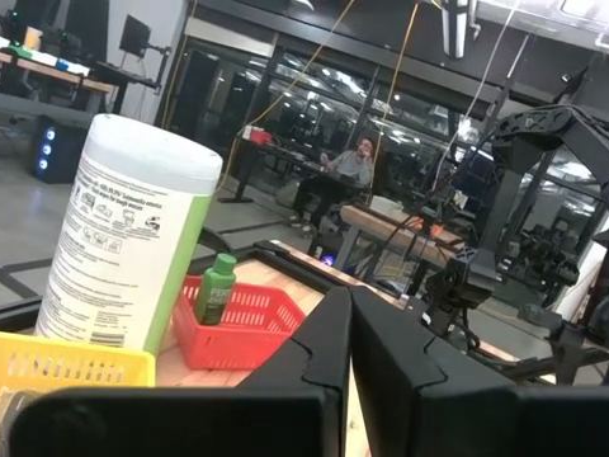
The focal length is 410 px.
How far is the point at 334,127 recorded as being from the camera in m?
4.040

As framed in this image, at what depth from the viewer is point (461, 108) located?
12.042ft

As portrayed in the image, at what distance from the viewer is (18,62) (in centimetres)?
287.6

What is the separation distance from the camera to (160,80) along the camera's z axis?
13.101 feet

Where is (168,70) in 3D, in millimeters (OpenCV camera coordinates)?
(-1320, -1530, 4015)

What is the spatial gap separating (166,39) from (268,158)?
145.8 centimetres

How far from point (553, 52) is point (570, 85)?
1977 millimetres

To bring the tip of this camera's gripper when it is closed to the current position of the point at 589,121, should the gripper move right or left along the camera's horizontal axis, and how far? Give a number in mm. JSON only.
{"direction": "right", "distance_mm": 385}

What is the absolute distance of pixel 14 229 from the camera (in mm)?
2379

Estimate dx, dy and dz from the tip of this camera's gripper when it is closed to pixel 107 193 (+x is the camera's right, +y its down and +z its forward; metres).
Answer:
(-0.158, -0.046, 0.197)

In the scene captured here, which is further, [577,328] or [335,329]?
[577,328]

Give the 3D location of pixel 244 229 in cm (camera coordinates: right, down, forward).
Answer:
(-51.5, 0.7, 354.7)

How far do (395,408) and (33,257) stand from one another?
254.8 centimetres

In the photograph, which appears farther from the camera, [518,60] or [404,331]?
[518,60]

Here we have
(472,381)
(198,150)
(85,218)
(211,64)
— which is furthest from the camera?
(211,64)

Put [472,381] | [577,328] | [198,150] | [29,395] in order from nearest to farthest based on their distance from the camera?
[472,381] → [29,395] → [198,150] → [577,328]

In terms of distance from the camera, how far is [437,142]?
3.728 m

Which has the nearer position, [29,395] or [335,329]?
[335,329]

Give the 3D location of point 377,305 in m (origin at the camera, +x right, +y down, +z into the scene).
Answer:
(0.016, 0.017, 0.090)

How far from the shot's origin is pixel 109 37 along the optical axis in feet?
11.895

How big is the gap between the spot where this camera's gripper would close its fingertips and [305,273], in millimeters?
705

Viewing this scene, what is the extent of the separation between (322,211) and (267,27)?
200.4 cm

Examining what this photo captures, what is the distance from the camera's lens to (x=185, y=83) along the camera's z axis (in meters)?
4.538

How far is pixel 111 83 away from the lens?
138.25 inches

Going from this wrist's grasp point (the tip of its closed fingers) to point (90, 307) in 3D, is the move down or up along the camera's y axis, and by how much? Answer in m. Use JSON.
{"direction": "down", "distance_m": 0.043}

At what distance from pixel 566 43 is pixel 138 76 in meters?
3.770

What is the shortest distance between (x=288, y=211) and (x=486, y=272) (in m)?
3.589
